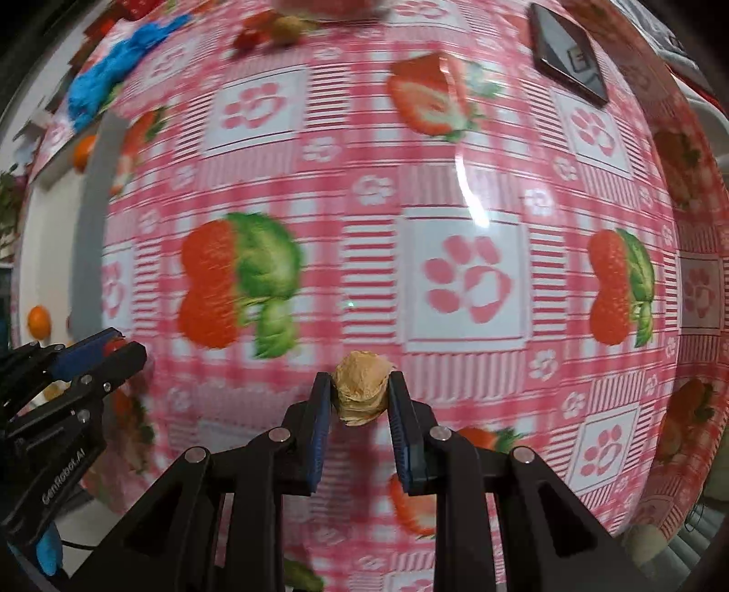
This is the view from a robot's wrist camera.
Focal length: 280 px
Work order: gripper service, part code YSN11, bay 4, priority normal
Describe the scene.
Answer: A black gripper holds a small tan, papery object over a pink-and-white cloth printed with strawberries. A pale container and another black robot part are on the left. A dark, phone-like device lies near the top right.
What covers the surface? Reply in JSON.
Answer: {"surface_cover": "patterned tablecloth"}
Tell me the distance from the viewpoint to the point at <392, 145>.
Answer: Estimated at 13.6 centimeters.
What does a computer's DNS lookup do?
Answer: Turns domain names into IP addresses
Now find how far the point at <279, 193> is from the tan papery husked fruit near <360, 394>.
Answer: Somewhere around 11.3 centimeters.
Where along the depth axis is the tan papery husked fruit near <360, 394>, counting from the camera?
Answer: The depth is 10.1 centimeters.
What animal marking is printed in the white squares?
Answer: Paw prints
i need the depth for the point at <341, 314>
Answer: Its depth is about 14.0 centimeters.
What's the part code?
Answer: The part code is YSN11.
